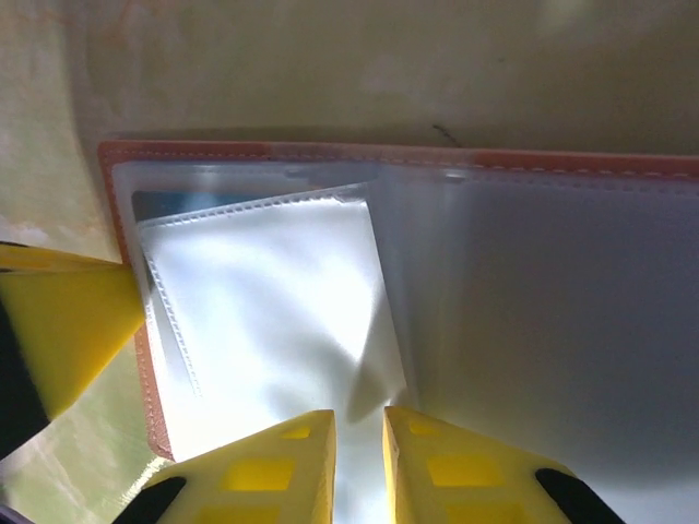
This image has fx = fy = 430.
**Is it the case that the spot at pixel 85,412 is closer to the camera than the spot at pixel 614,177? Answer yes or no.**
No

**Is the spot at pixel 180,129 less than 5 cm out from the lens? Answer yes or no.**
No

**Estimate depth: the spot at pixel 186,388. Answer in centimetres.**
12.9 cm

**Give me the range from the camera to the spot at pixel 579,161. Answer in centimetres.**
6.8 cm

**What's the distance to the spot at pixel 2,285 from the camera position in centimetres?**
8.5 cm

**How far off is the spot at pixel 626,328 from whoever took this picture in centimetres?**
7.2 cm

